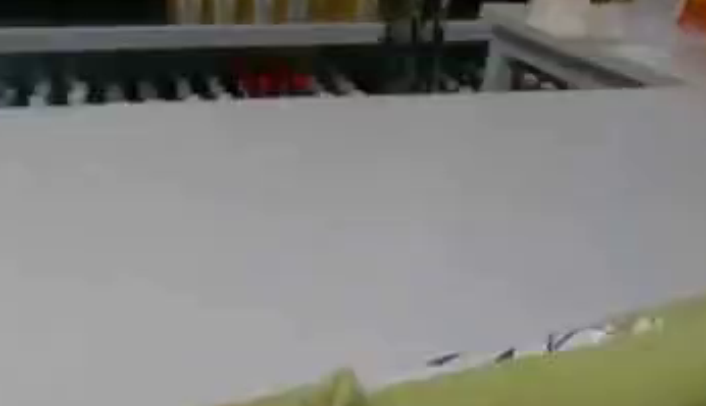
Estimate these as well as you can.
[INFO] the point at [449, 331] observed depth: 34.2 centimetres
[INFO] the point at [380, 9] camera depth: 145.2 centimetres
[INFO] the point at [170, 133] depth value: 56.3 centimetres
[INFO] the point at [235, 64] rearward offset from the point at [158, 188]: 106.5 centimetres
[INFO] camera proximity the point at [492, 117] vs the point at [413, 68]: the point at [492, 117]
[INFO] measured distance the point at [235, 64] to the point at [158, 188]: 111.3 centimetres
